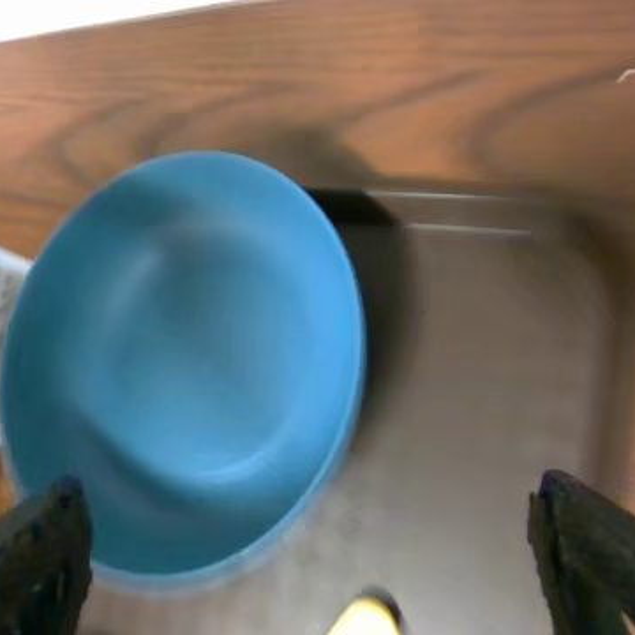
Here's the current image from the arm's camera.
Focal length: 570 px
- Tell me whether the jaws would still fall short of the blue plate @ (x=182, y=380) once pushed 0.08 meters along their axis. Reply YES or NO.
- YES
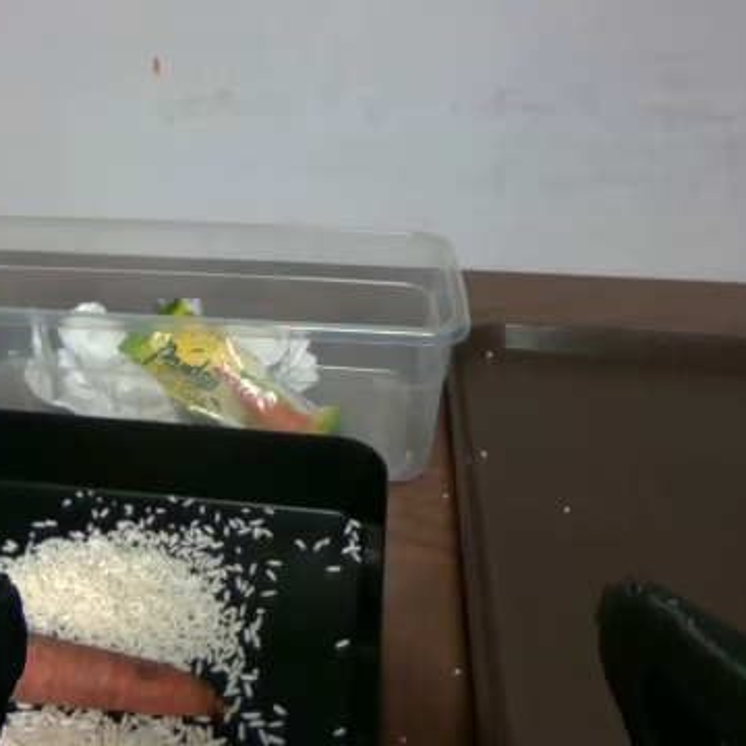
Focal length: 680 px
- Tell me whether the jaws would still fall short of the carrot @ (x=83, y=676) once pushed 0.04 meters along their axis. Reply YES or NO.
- YES
